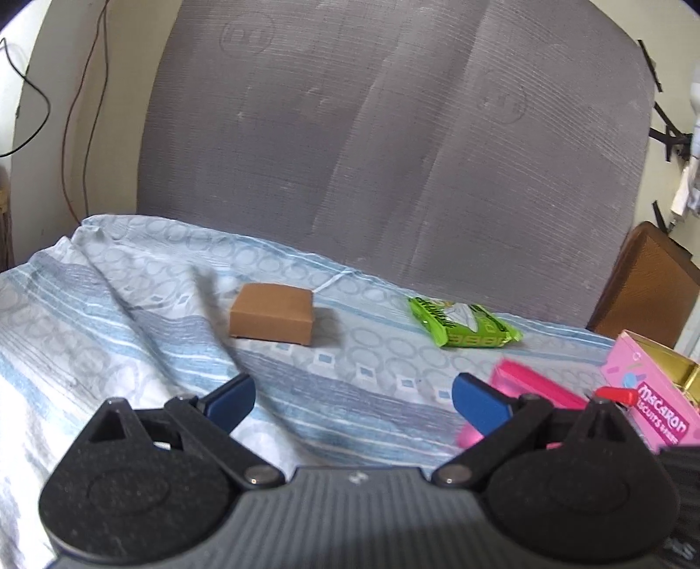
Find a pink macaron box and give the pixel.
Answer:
(651, 389)

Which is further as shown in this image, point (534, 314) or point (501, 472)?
point (534, 314)

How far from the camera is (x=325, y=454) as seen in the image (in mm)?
168

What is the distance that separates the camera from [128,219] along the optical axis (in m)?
0.341

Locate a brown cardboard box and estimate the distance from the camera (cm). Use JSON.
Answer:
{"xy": [272, 314], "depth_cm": 23.9}

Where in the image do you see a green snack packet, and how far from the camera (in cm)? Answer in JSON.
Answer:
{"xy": [463, 324], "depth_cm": 33.9}

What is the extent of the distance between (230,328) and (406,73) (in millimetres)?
352

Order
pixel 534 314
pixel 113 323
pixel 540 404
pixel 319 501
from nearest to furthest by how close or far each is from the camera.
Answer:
1. pixel 319 501
2. pixel 540 404
3. pixel 113 323
4. pixel 534 314

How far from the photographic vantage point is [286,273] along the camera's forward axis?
1.216ft

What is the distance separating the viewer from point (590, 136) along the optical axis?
0.346 meters

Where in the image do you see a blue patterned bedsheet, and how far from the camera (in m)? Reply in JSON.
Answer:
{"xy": [131, 314], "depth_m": 0.208}

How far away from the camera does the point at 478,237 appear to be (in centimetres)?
42.2

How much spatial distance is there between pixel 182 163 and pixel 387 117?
281mm

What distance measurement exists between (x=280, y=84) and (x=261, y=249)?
8.51 inches

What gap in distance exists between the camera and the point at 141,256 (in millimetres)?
304

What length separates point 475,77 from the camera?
325 mm

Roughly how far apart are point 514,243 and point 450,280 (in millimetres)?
109

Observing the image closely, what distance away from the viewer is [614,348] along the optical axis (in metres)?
0.358

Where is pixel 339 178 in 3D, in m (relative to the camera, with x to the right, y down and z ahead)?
(-0.024, -0.154, 0.393)

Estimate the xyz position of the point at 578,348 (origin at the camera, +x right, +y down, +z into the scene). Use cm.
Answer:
(35.4, 7.7, 43.3)

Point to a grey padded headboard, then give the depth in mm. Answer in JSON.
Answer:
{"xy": [394, 131], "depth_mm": 364}

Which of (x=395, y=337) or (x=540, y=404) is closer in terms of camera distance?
(x=540, y=404)
